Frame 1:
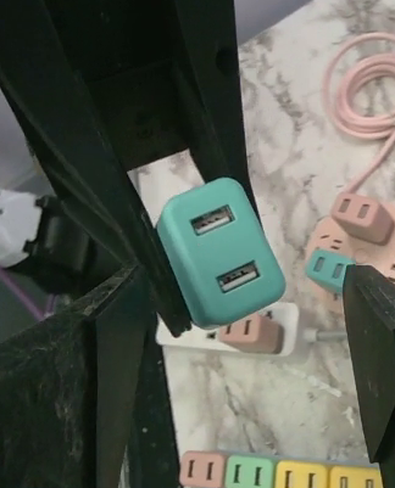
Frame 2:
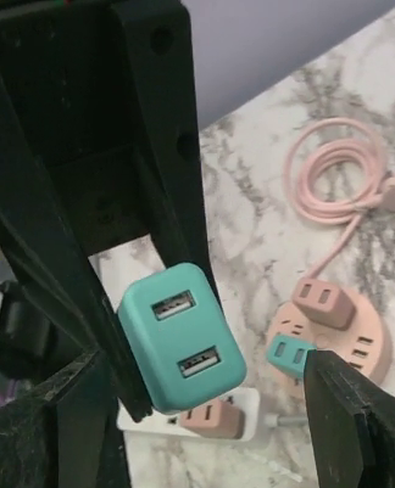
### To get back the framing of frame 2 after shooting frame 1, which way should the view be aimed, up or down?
Up.

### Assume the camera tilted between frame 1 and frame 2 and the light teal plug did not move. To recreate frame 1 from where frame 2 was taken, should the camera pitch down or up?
Down.

